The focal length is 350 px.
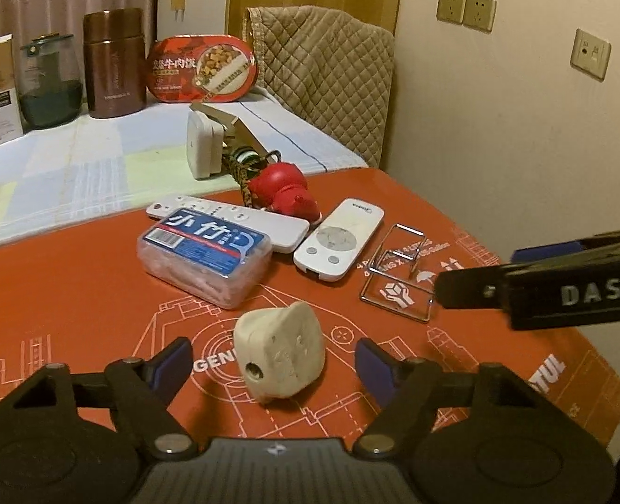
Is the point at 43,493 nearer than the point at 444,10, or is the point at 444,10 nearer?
the point at 43,493

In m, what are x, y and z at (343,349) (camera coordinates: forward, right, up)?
(0.209, 0.021, -0.060)

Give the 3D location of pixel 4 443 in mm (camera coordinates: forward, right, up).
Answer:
(40, -59, -38)

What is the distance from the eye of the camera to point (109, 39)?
0.42m

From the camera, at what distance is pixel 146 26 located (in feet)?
3.57

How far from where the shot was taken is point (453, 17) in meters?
0.68

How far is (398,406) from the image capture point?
7.4 centimetres

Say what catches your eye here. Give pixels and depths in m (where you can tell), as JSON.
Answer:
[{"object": "cream plug adapter", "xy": [280, 353], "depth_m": 0.157}, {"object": "wire stand", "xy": [396, 272]}, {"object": "brown flask", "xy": [114, 62], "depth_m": 0.445}, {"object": "food tray", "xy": [203, 69], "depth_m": 0.546}, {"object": "blue label", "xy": [206, 258], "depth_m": 0.213}, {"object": "glass jar", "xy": [48, 83]}]

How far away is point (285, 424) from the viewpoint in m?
0.16

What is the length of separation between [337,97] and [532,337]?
72.5 cm

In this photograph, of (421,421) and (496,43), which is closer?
(421,421)

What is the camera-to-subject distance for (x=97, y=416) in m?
0.14

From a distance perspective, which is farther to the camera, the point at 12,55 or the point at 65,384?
the point at 12,55

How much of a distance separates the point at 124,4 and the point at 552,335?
1651 mm

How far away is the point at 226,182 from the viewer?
0.35 metres

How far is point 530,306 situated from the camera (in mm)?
101

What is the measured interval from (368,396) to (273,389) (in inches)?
2.38

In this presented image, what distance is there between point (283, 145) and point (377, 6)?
2.147ft
